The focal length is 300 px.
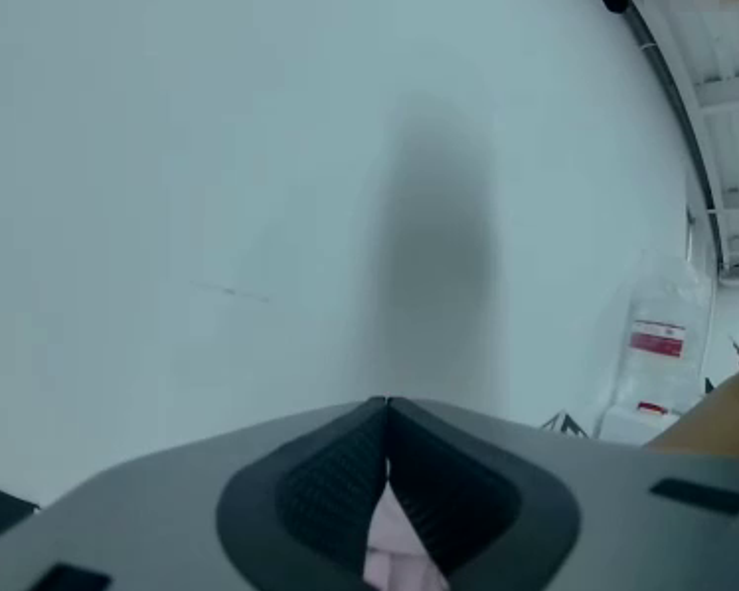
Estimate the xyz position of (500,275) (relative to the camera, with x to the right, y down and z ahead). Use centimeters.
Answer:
(24.9, -3.3, 53.6)

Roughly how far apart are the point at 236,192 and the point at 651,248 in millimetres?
1345

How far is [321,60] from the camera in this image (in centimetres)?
35.9

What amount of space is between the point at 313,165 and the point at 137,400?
0.388 m

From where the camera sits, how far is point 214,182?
33.6cm

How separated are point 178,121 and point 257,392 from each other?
0.371 metres

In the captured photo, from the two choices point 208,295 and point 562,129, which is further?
point 562,129

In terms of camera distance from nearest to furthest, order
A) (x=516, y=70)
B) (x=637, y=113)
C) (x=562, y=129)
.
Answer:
(x=516, y=70) → (x=562, y=129) → (x=637, y=113)

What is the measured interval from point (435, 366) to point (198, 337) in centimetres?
36.4

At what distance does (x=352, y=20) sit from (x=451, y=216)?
14.75 inches

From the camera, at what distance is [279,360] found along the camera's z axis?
0.399 meters

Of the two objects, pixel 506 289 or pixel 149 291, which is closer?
pixel 149 291

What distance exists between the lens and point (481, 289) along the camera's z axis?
520mm

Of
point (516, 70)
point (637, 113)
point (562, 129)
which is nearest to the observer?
point (516, 70)

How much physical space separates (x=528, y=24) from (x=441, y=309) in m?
0.757

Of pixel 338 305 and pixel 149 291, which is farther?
pixel 338 305

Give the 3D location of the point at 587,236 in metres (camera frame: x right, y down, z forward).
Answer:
(0.565, -0.138, 0.653)

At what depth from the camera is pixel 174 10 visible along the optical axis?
0.864ft

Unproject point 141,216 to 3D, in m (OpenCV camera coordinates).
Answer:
(-0.279, -0.087, 0.306)

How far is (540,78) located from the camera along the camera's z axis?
0.539 metres

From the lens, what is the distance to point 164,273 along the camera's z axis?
32.7 centimetres

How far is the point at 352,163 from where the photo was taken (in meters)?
0.403

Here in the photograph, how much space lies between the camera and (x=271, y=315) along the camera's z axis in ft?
1.273
